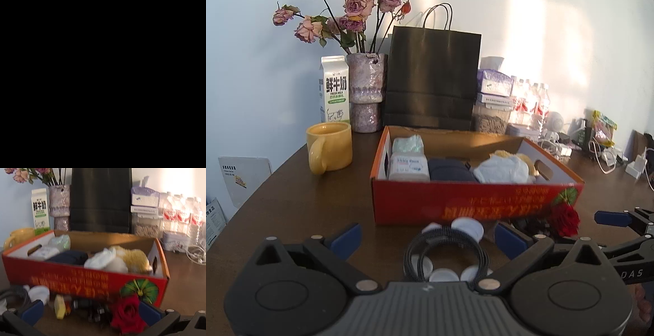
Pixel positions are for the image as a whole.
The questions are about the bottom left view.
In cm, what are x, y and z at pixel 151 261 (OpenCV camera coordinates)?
(12.1, 2.1, 34.9)

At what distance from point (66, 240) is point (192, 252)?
452 mm

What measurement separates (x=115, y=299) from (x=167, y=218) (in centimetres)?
46.0

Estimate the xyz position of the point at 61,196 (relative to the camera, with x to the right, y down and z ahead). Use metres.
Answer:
(-0.178, -0.245, 0.590)

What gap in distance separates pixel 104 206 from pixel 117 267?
0.36 metres

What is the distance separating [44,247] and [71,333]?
259 millimetres

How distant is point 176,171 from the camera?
1.677 ft

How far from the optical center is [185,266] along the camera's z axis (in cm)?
38.9

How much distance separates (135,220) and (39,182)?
23.12 inches

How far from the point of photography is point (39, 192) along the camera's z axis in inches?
22.83

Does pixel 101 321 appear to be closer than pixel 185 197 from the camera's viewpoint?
Yes

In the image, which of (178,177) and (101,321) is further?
(178,177)

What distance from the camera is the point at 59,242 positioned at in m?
0.40

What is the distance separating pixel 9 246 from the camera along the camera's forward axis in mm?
394

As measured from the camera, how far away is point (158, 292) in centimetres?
19.7

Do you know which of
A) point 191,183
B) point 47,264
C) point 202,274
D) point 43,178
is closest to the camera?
point 47,264

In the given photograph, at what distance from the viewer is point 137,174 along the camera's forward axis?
0.57 m

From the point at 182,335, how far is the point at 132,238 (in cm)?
36.1

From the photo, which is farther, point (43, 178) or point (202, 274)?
point (43, 178)

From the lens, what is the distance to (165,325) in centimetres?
6.8

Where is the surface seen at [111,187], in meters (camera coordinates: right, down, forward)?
(0.037, -0.248, 0.527)

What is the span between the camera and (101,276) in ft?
0.69

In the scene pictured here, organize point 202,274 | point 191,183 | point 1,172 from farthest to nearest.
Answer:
point 1,172, point 191,183, point 202,274
